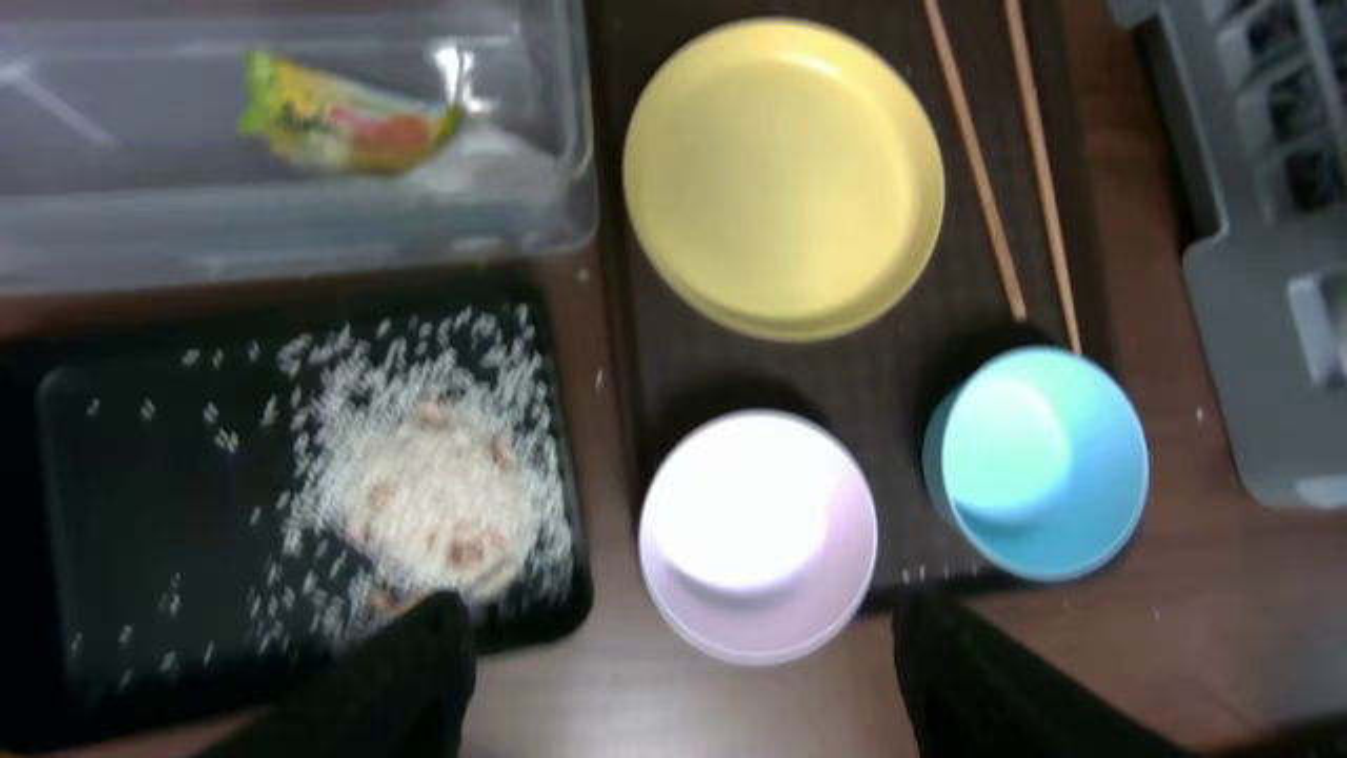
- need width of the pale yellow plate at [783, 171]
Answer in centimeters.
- 18.6 centimeters
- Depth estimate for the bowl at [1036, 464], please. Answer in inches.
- Around 15.9 inches.
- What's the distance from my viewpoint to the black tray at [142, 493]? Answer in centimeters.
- 33.9 centimeters.
